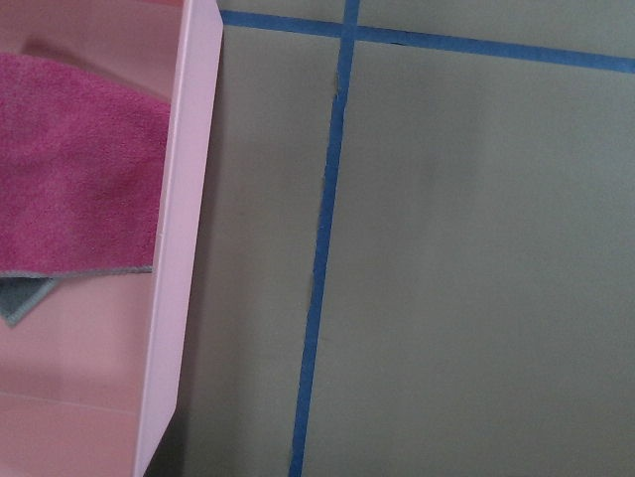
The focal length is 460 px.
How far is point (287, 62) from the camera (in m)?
0.332
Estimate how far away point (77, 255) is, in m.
0.342
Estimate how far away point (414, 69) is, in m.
0.333
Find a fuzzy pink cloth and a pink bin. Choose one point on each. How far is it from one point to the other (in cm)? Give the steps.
Fuzzy pink cloth: pixel (82, 138), depth ~ 33.3 cm
Pink bin: pixel (91, 362), depth ~ 34.8 cm
Difference across the image ~ 16.6 cm
Depth difference = 34.8 - 33.3 = 1.5 cm
Straight-line distance = sqrt(difference across the image**2 + depth difference**2) = sqrt(16.6**2 + 1.5**2) = 16.7 cm
